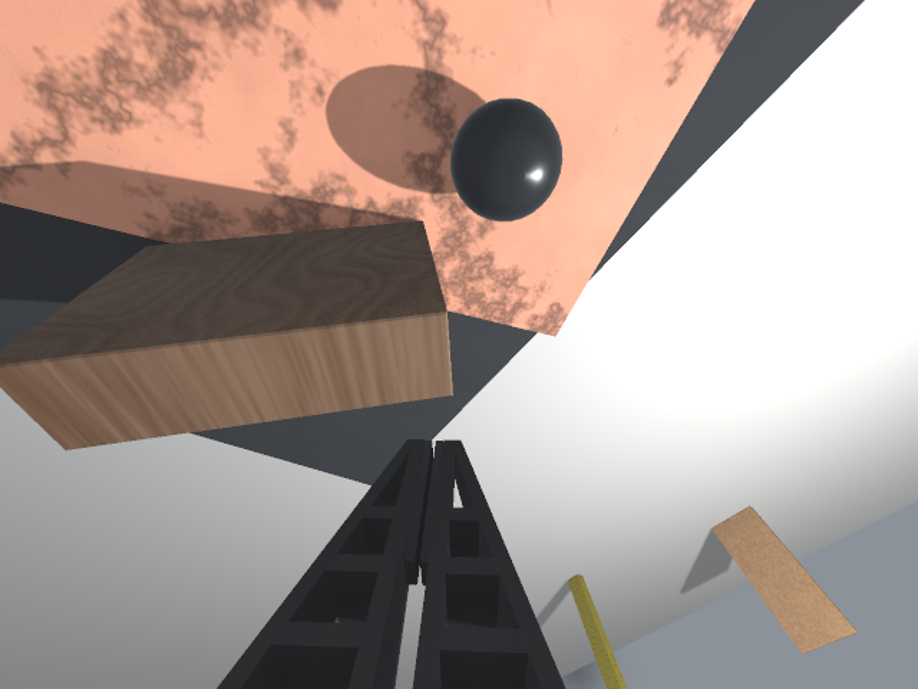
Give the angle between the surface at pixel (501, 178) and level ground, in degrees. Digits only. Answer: 19
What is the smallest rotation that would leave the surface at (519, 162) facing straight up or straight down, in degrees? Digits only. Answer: 10
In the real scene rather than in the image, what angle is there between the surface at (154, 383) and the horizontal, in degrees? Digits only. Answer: 0
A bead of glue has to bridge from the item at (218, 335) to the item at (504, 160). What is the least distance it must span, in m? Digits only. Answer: 0.03
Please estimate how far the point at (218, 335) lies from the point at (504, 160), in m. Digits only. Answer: 0.14
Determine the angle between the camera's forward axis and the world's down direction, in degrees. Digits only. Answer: 37
